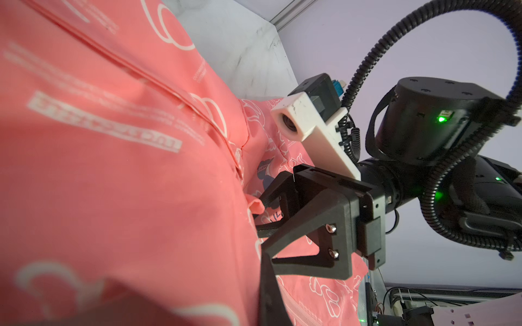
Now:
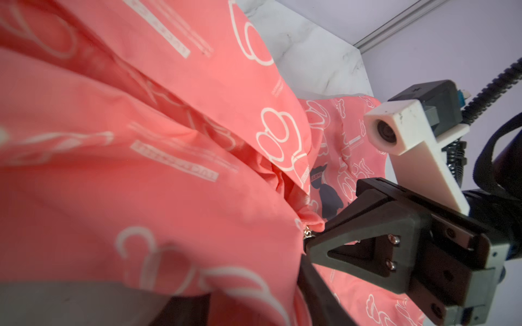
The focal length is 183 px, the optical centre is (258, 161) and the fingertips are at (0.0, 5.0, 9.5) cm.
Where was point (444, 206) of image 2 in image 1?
[346, 177]
